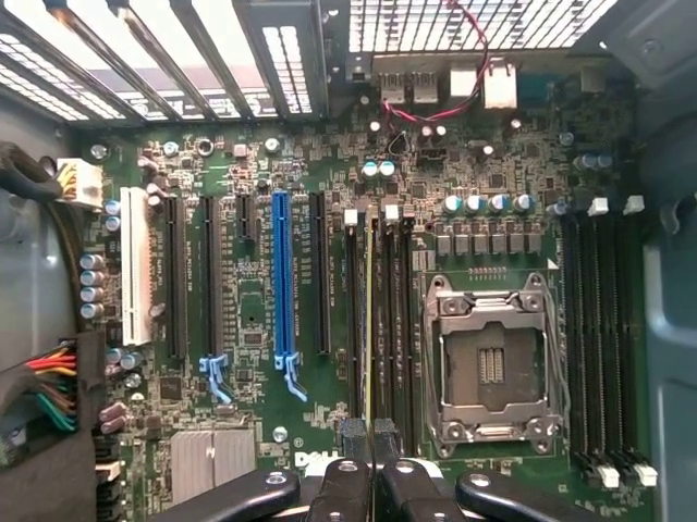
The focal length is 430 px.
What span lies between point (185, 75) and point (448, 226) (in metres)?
0.155

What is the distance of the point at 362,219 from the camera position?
0.244 meters

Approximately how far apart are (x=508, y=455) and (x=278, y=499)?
0.672 ft

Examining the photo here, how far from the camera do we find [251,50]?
0.168 meters

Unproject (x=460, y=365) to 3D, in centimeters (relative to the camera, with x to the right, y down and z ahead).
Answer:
(6.4, 5.7, 24.2)

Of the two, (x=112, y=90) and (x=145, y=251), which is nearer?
(x=112, y=90)

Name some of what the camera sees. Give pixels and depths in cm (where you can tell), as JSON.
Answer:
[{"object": "empty processor socket", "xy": [492, 364], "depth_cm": 24.3}, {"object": "ram", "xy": [369, 326]}]

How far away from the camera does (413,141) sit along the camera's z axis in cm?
24.8

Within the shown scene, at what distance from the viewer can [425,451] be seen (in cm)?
24.3

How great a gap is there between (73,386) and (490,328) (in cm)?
22.7

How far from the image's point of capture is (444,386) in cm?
24.0

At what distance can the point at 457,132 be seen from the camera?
24.9 cm

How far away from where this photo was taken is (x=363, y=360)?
0.239 m

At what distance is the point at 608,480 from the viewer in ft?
0.744

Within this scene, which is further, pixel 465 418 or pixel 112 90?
pixel 465 418

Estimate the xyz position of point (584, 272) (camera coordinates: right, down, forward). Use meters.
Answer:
(0.136, 0.004, 0.245)

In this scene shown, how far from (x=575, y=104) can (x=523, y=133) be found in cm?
3.3

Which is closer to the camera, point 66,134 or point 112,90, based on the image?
point 112,90
